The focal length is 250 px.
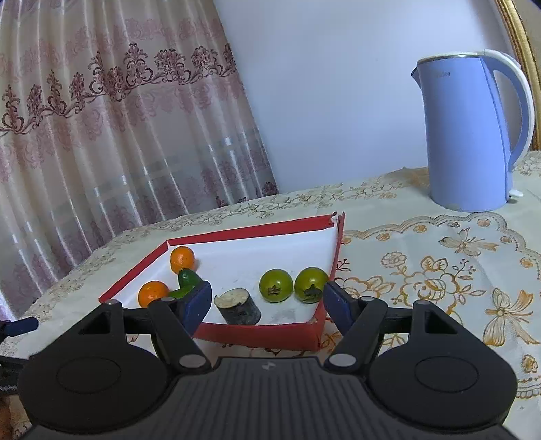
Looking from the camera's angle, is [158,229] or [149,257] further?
[158,229]

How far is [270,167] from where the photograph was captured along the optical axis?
1.352m

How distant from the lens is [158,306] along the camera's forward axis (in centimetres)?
8.3

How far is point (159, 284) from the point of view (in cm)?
29.6

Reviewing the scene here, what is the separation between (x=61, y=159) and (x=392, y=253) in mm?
1001

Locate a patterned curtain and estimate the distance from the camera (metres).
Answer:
[99,150], 0.792 metres

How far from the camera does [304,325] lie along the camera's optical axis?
0.170 meters

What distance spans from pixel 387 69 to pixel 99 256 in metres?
1.143

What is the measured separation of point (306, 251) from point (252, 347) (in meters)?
0.156

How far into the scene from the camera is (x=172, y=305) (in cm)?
8.9

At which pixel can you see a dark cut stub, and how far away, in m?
(237,306), 0.217 m

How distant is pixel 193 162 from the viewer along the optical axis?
3.519 ft

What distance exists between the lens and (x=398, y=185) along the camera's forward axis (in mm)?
441

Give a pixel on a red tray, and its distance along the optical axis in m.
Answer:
(256, 334), 0.187 m

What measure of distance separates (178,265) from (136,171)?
2.497ft

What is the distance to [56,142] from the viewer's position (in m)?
0.634

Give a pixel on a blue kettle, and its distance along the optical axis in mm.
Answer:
[475, 134], 244 mm

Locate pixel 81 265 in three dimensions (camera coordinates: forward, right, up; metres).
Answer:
(0.596, -0.562, -0.132)

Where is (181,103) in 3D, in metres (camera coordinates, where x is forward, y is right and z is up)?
(0.997, -0.391, 0.520)

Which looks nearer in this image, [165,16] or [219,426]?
[219,426]

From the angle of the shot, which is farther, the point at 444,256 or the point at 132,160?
the point at 132,160
